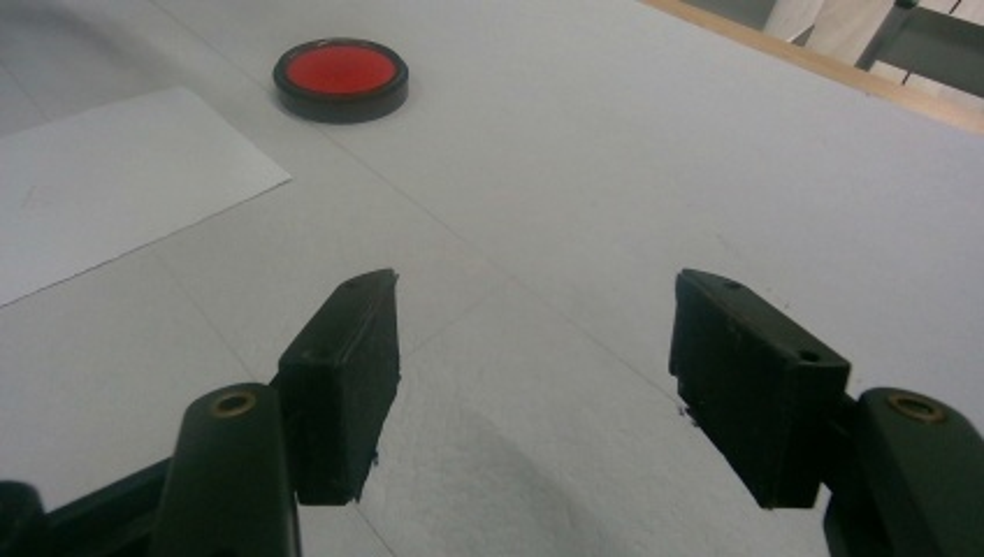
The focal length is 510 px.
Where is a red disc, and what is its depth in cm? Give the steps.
Pixel: (339, 68)
Endpoints: (286, 69), (395, 69)
Apparent size = 395 - 286 = 109 px
Physical size ≈ 5.6 cm
Distance = focal length * physical size / apparent size = 510 * 5.6 / 109 = 26.2 cm
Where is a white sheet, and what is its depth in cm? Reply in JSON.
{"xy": [131, 168], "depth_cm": 21.5}
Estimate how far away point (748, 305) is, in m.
0.082
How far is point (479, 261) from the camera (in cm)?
19.7
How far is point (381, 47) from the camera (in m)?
0.280
